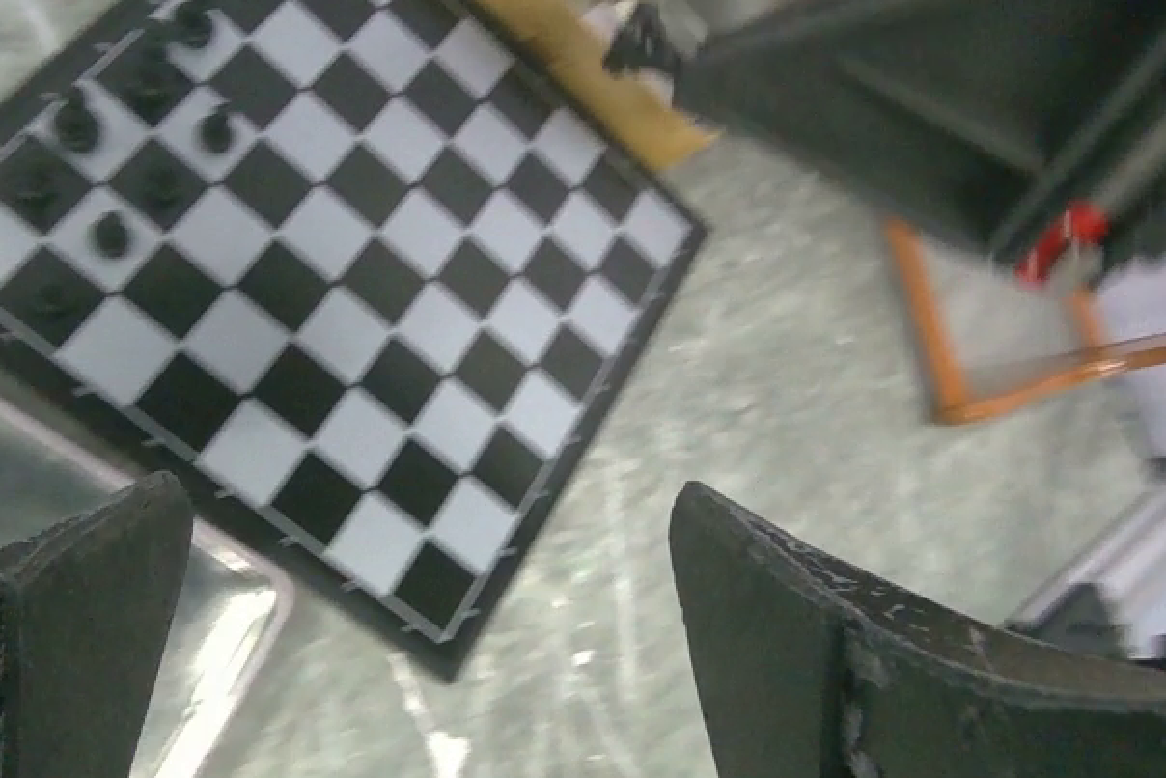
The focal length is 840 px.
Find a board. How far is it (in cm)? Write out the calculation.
Pixel: (329, 284)
Opposite edges: (64, 50), (590, 439)
Size in the image = sqrt((590 - 64)**2 + (439 - 50)**2) = 654 px
True size ~ 28.2 cm
Depth = focal length * true size / size in the image = 840 * 28.2 / 654 = 36.2 cm
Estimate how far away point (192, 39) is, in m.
0.35
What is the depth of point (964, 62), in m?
0.17
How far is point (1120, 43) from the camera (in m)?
0.15
